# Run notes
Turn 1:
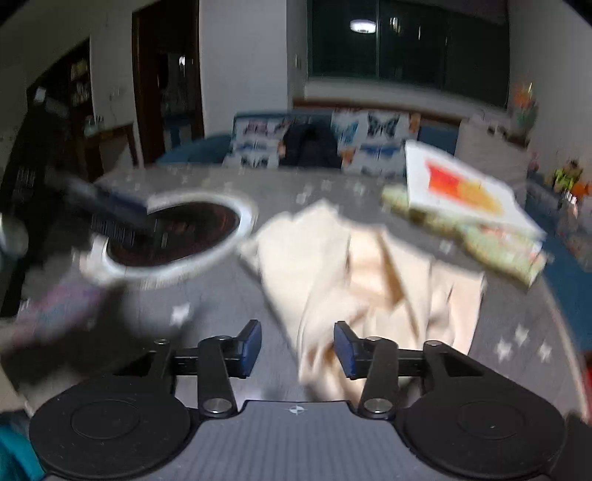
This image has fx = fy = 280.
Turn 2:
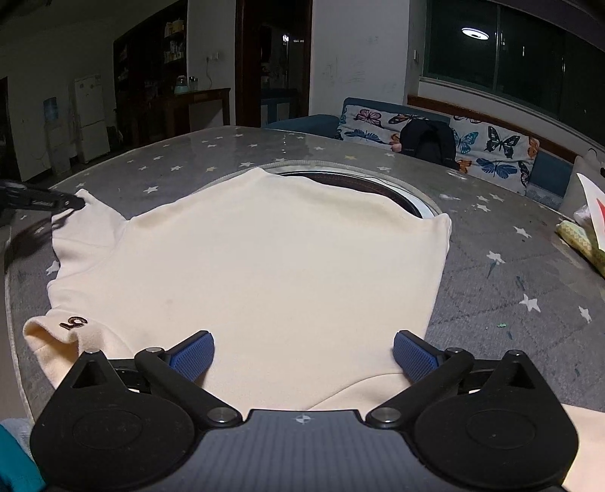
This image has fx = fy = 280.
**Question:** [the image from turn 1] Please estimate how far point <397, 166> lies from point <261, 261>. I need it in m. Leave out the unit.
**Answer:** 1.607

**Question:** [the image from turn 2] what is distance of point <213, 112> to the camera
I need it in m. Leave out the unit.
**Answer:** 2.617

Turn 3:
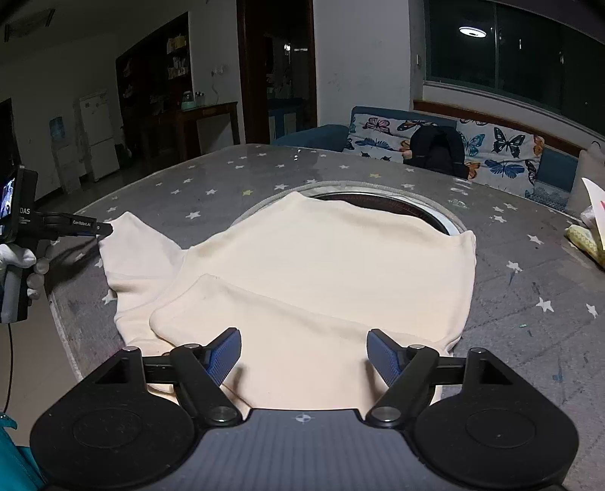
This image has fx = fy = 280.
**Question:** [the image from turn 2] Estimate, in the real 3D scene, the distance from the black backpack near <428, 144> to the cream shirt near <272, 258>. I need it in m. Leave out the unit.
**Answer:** 1.380

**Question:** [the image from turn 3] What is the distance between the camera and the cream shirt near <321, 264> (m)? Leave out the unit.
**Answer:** 0.279

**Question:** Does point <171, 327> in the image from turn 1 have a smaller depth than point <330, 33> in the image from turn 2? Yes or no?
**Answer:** yes

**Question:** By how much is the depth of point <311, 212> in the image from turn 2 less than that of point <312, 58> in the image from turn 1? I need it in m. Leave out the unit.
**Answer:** 1.902

